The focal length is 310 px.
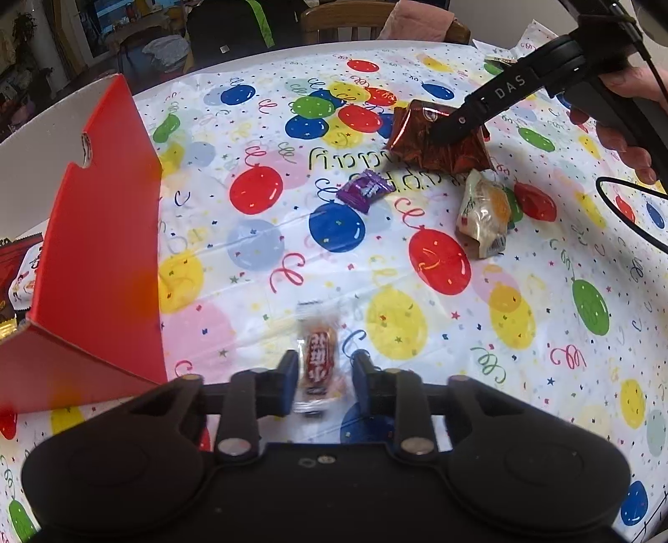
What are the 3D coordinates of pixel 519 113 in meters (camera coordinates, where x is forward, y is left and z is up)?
(0.305, -0.251, 0.224)

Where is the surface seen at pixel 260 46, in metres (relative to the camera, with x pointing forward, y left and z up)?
(1.285, 0.364, 1.275)

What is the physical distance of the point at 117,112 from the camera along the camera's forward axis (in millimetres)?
150

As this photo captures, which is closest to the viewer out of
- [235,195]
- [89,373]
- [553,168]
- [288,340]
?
[89,373]

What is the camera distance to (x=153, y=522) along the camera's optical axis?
35 millimetres

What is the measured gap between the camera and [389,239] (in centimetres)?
20.4

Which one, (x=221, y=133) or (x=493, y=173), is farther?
(x=221, y=133)

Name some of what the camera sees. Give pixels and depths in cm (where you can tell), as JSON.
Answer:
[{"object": "small red-and-white wrapped candy", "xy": [317, 362], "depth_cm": 15.1}, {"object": "red cardboard box", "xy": [100, 251], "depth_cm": 11.9}, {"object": "clear pale snack pack", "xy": [482, 213]}, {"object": "purple Alpenliebe candy", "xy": [365, 190], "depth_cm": 21.3}, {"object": "black cable", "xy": [624, 219]}]

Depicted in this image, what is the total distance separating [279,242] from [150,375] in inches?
4.55

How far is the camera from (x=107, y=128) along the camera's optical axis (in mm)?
136

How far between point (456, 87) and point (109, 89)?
0.388 meters

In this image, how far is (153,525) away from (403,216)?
0.216 metres

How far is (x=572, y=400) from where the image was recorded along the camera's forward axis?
5.80 inches

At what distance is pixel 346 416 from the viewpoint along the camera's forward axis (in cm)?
15.1

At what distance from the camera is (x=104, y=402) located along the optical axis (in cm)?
14.7

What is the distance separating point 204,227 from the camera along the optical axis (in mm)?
207

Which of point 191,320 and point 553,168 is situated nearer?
point 191,320

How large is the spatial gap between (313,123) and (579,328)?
0.287 meters
